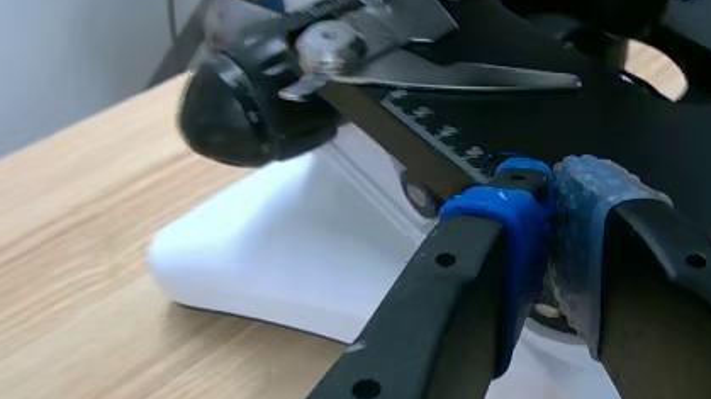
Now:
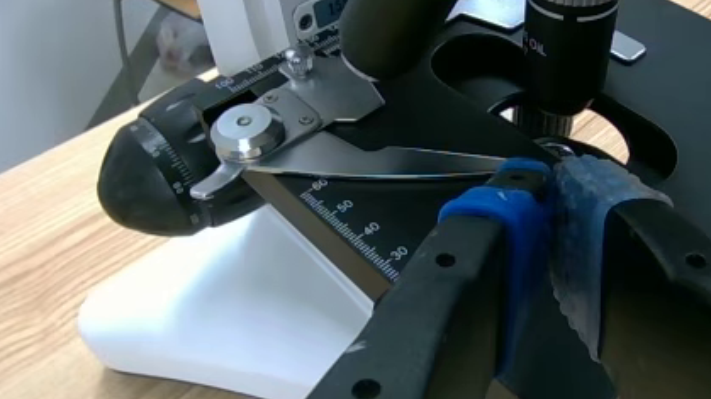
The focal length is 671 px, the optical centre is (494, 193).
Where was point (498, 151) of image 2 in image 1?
[564, 69]
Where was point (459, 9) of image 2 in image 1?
out of view
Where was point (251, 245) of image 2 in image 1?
[311, 185]
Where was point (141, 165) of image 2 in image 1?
[220, 94]
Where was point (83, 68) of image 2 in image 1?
[135, 47]
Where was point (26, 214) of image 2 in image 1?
[95, 163]
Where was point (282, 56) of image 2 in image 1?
out of view
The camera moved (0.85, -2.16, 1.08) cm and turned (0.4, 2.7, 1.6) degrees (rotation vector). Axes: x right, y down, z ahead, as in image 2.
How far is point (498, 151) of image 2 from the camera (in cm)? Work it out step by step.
Same point in image 1: (564, 69)
Lens distortion: small
Corrected for the turn = (564, 69) rotated by (-0.4, -2.7, -1.6) degrees = (529, 73)
Parallax in y = 73 − 151 = -78 px
Pixels from centre = 73 − 193 = -120 px
Depth = (focal length × move down − pixels from centre × move ahead) ÷ parallax = (671 × (-2.16) − (-120) × 1.08) ÷ (-78) = (-1449.36 − (-129.6)) ÷ (-78) = -1319.76 ÷ (-78) = 16.9 cm
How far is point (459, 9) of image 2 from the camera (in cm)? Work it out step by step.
Same point in image 1: out of view, so can't triangulate
Depth ≈ 21.1 cm
